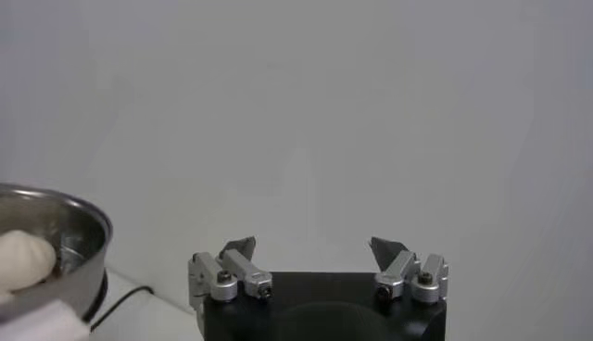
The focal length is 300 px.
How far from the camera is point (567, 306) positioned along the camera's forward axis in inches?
13.63

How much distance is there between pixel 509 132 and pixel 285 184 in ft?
0.96

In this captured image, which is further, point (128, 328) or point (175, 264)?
point (175, 264)

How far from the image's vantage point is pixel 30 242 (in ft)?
1.13

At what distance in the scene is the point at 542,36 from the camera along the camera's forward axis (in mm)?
322

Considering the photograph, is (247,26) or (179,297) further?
(179,297)

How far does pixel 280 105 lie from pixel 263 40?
10.1 cm

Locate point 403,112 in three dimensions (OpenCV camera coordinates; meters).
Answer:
(0.131, -0.075, 0.384)

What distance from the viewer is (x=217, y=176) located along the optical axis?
508 mm

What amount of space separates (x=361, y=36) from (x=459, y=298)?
0.36m

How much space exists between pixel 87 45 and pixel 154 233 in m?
0.40

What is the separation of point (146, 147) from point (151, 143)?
15mm

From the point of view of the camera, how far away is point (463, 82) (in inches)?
13.98

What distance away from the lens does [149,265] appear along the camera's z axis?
0.58m

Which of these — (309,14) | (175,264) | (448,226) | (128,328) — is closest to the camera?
(448,226)

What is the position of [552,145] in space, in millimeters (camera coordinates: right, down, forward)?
(279, -29, 331)

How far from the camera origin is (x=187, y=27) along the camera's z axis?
1.661ft

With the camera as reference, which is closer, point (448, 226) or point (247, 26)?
point (448, 226)

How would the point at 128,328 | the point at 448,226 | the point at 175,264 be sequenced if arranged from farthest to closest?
the point at 175,264
the point at 128,328
the point at 448,226

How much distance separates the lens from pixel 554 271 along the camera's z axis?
34.6 centimetres

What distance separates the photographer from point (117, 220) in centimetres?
60.9

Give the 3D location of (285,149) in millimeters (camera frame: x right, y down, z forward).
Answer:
(-21, -33, 454)

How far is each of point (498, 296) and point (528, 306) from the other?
0.03m
